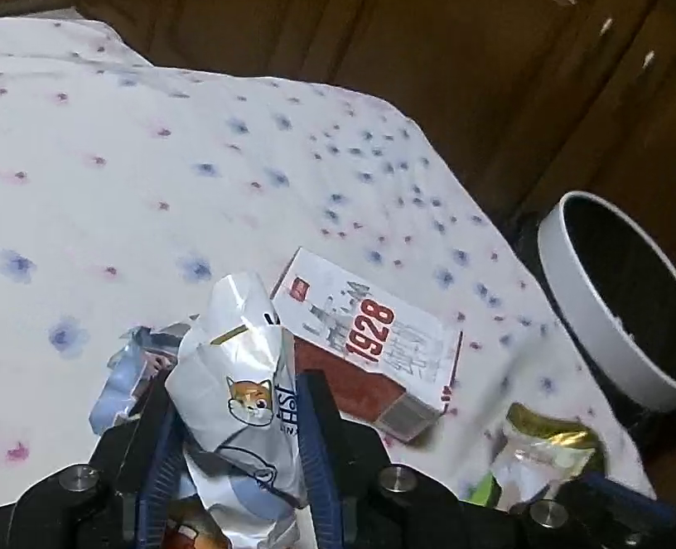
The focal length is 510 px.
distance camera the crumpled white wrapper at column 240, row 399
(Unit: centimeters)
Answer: Around 10.8 centimeters.
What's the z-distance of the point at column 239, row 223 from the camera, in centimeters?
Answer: Somewhere near 25.9 centimeters.
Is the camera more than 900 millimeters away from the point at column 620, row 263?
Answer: No
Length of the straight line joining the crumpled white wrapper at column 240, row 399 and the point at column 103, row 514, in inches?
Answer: Just about 1.7 inches.
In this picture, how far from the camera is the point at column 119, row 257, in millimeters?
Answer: Around 216 millimeters.
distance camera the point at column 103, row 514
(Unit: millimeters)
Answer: I'd say 70 millimeters.
